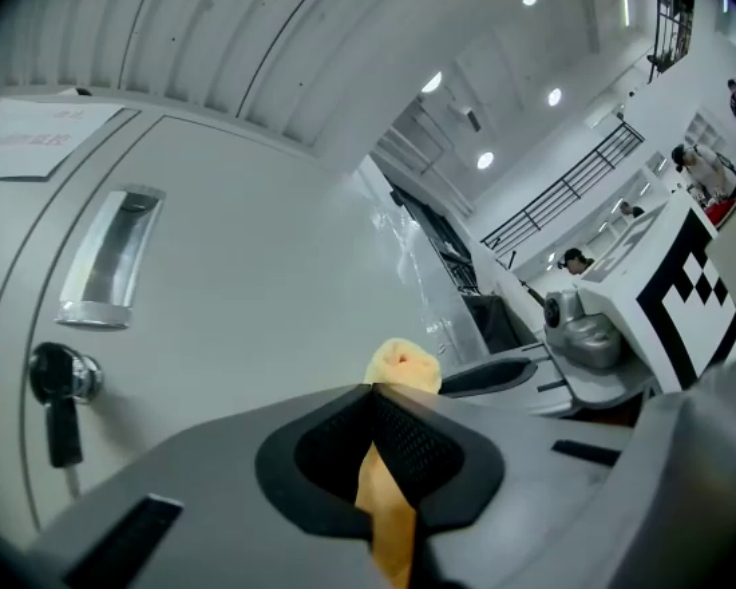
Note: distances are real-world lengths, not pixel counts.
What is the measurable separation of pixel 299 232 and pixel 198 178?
10.5 centimetres

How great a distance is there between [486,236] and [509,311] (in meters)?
6.15

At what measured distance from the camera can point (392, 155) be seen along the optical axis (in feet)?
12.11

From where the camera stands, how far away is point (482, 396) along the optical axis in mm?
88

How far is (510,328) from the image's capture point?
2.573 feet

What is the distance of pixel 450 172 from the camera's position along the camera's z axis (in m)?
4.67

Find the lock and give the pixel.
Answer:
(63,378)

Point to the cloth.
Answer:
(388,514)

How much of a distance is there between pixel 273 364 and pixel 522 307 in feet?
3.41

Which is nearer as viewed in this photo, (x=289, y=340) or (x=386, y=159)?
(x=289, y=340)

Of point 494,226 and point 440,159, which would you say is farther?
point 494,226

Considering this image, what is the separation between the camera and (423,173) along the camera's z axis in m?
4.30

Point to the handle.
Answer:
[111,256]

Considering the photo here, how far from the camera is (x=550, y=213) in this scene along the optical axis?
441.9 cm

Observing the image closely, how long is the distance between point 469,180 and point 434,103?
2.66m

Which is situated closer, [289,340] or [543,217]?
[289,340]

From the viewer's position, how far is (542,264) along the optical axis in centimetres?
535.5

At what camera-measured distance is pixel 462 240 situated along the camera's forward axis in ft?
17.74

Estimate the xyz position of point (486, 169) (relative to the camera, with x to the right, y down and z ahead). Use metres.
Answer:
(3.515, -3.688, 4.867)

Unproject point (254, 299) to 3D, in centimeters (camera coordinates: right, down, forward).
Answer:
(-7.3, 0.4, 12.2)
